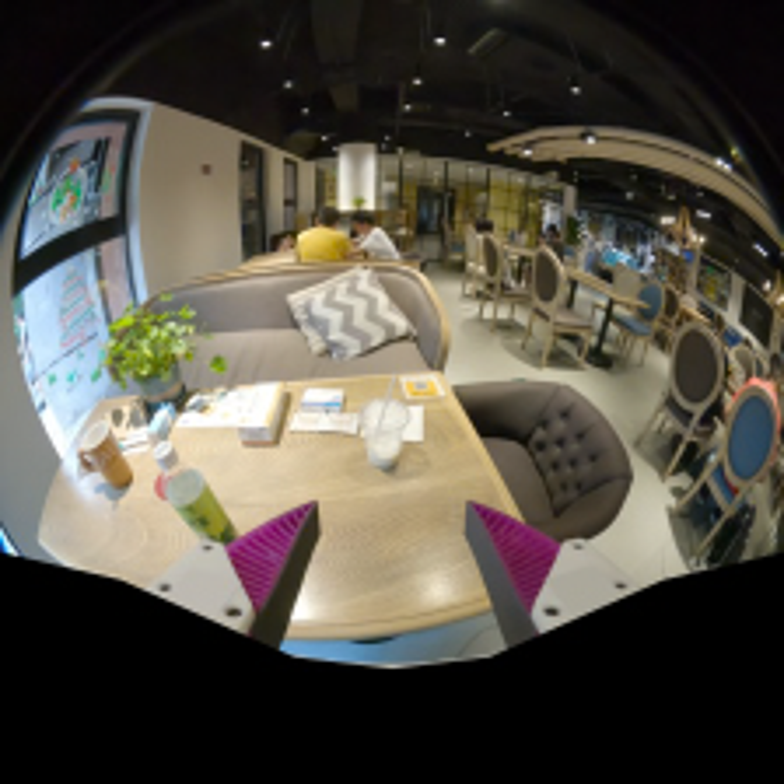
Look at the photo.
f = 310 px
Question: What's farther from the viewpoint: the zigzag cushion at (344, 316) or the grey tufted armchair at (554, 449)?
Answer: The zigzag cushion

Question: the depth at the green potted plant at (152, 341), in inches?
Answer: About 21.8 inches

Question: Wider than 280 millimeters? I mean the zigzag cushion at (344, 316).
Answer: Yes

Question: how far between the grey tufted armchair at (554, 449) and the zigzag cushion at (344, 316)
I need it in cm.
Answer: About 102.4 centimeters

